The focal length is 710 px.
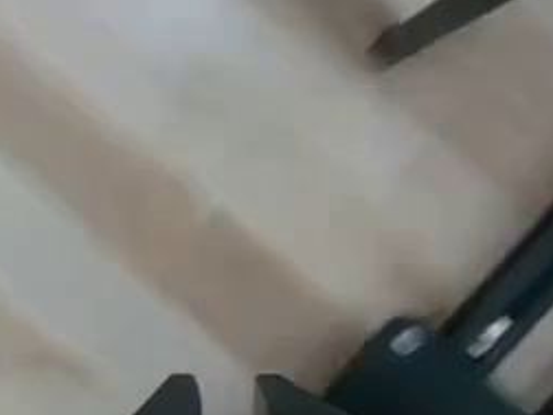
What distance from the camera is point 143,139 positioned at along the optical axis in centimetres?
27.4

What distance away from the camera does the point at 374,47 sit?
0.936ft

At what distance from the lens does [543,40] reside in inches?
11.56

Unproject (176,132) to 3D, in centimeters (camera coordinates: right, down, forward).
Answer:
(-3.9, -2.9, 27.6)

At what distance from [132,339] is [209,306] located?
0.033 m

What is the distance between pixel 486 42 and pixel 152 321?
6.49 inches

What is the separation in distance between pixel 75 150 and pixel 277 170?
0.257ft

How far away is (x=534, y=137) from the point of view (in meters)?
0.294

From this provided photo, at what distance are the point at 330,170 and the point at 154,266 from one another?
77 millimetres

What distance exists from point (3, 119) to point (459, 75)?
6.88 inches

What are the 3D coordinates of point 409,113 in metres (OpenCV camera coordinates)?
(0.049, -0.035, 0.288)

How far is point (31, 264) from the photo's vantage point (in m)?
0.269

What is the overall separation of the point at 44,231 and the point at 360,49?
13.9cm

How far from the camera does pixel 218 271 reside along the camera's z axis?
27.9cm

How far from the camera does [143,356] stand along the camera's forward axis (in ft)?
0.904

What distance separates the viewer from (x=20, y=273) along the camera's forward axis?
269 millimetres

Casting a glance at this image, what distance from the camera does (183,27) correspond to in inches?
10.85

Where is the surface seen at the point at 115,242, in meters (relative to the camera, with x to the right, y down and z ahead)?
(-0.063, 0.014, 0.273)
